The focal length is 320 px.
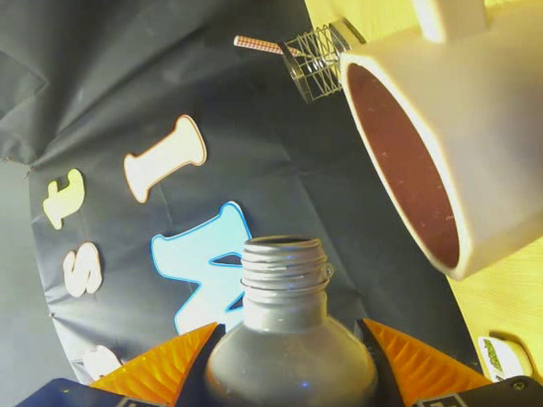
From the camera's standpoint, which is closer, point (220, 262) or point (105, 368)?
point (220, 262)

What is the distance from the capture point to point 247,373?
89mm

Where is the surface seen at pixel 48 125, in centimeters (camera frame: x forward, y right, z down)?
(101.6, -87.7, -33.7)

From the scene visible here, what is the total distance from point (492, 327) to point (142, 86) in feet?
3.656

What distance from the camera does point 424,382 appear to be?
0.259 feet

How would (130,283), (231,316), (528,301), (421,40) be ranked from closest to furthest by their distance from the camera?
(421,40) < (528,301) < (231,316) < (130,283)

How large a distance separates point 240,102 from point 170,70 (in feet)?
0.988

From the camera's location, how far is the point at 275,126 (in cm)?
75.4

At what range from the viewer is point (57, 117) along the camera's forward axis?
3.263 ft

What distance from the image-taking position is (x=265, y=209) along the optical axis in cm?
72.0

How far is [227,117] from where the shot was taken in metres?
0.816

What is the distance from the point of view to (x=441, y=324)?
541 millimetres

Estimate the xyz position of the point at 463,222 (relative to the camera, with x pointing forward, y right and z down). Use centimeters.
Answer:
(5.5, 3.6, 0.4)

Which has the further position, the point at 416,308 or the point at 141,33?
the point at 141,33

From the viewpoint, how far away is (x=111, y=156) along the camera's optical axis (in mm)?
975

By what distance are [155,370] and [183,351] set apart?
0.058 ft

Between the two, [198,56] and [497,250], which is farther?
[198,56]

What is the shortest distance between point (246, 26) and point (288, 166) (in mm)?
505

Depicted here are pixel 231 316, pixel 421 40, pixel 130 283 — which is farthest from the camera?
pixel 130 283

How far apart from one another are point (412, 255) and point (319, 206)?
224 mm

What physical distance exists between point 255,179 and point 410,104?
0.694 metres

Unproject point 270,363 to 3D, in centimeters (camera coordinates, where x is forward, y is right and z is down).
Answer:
(8.9, -0.1, 5.7)

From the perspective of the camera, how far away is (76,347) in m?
0.920
